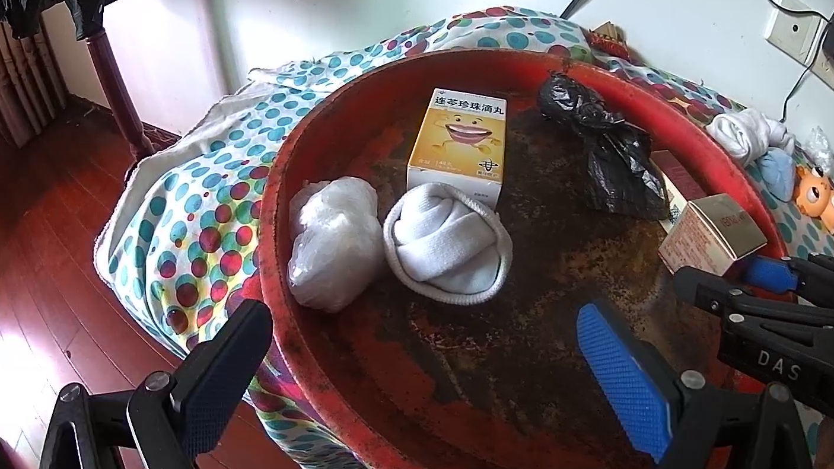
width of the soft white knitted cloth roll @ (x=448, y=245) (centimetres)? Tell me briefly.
Something like 5.6 centimeters.
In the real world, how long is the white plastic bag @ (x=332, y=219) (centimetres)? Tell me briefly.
Roughly 5.7 centimeters at its longest.
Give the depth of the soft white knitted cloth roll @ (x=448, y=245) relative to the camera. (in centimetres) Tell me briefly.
It's about 14.1 centimeters away.
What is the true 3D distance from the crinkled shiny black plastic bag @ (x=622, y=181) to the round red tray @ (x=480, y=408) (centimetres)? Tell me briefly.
Best guess: 16.1 centimeters.
